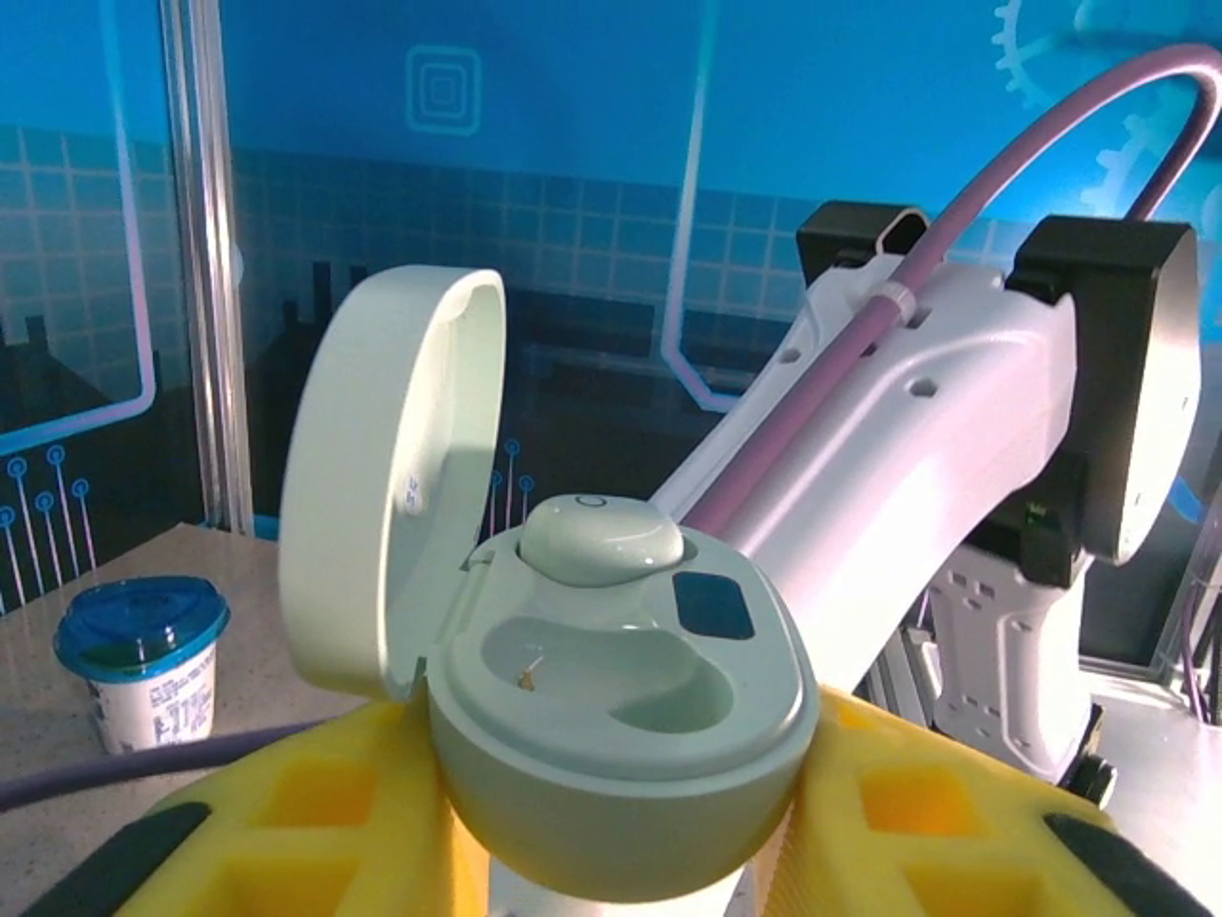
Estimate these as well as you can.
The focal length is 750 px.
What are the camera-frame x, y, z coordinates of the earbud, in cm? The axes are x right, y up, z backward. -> -0.3, -1.0, -9.0
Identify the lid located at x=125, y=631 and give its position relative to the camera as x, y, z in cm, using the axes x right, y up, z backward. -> -30.3, -10.9, -45.9
